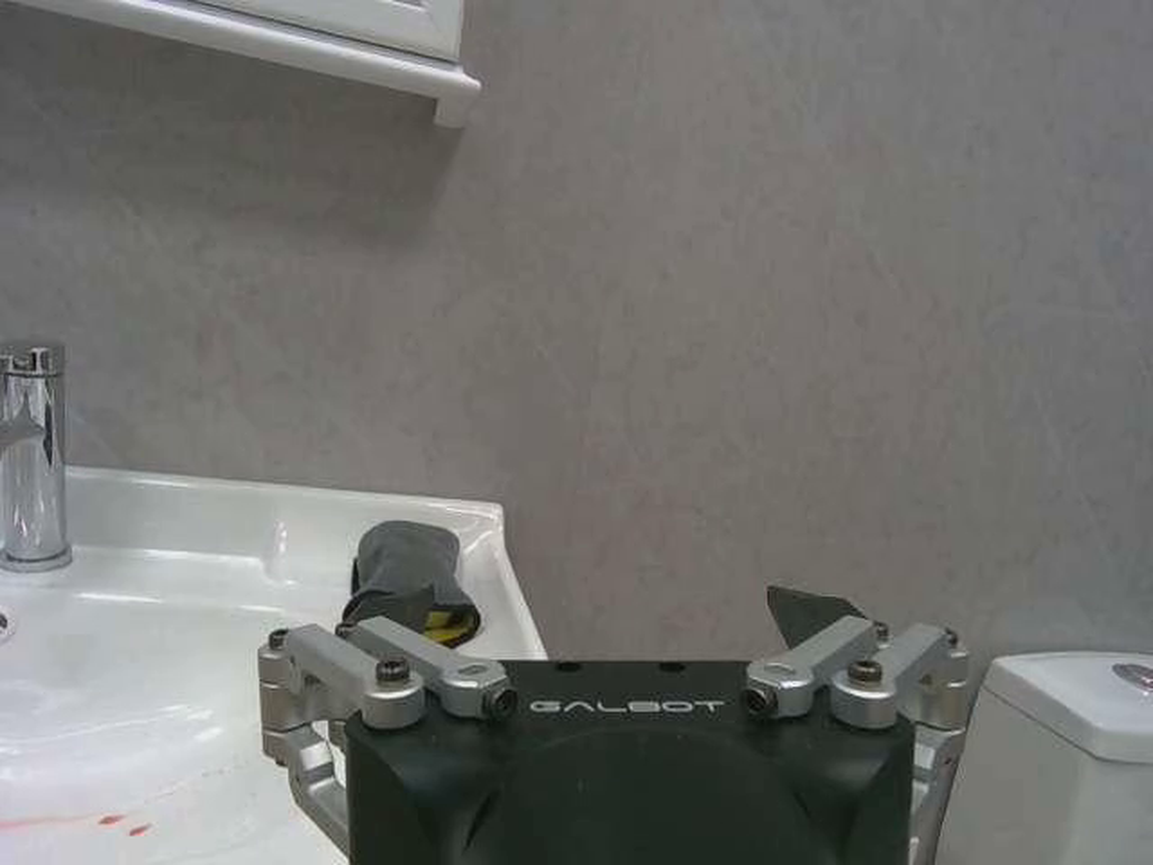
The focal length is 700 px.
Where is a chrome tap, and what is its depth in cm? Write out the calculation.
Pixel: (33, 453)
Endpoints: (35, 345), (35, 570)
Span in the image = 570 − 345 = 225 px
Real span ≈ 18.9 cm
Depth = focal length × real span ÷ span in the image = 700 × 18.9 ÷ 225 = 58.8 cm
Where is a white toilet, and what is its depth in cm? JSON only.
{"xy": [1063, 759], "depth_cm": 79.4}
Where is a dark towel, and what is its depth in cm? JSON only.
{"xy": [411, 568], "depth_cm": 57.8}
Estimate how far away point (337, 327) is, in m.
0.671
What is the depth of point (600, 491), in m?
0.767
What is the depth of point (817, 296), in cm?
77.3
